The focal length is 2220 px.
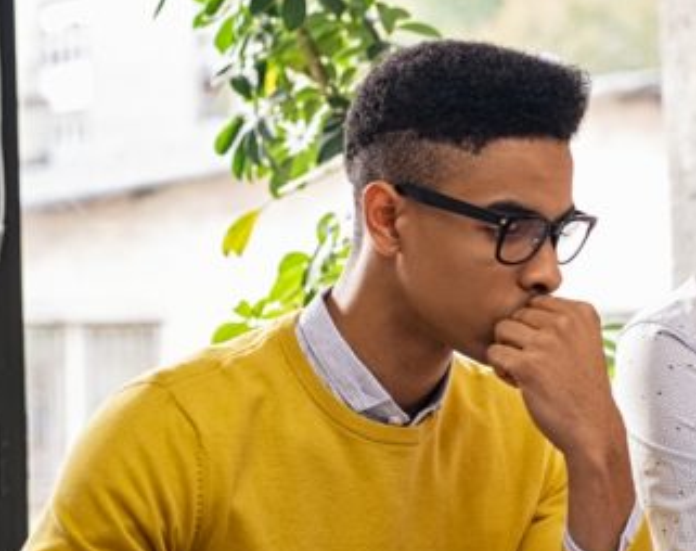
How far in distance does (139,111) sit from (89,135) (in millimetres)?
102

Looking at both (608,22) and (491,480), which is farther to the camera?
(608,22)

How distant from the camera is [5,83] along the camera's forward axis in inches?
116

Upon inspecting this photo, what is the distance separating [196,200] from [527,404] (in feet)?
4.63

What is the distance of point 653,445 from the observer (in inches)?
82.6

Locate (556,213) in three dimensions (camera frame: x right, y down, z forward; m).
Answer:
(0.18, -0.05, 1.87)

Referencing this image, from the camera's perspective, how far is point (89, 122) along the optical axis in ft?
10.1

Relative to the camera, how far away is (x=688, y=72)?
3.63 metres

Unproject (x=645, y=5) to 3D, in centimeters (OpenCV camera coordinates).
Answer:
(49, -44, 362)

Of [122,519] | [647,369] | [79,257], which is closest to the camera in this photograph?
[122,519]

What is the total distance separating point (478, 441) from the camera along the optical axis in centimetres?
198

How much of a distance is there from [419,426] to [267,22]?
127 cm

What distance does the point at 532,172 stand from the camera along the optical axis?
6.11 ft

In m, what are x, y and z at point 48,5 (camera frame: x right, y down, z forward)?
(-0.40, -0.36, 3.01)

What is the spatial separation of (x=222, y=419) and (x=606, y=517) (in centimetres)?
33

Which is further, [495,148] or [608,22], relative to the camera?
[608,22]

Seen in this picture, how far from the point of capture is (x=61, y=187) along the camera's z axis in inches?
120

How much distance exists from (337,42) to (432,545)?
131 cm

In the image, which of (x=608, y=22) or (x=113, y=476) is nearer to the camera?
(x=113, y=476)

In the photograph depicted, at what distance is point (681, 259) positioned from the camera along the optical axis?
3595mm

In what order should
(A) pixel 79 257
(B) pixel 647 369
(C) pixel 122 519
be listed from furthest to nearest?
(A) pixel 79 257
(B) pixel 647 369
(C) pixel 122 519

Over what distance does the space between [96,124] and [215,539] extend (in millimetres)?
1327

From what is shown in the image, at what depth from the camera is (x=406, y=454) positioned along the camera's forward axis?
1.91 meters
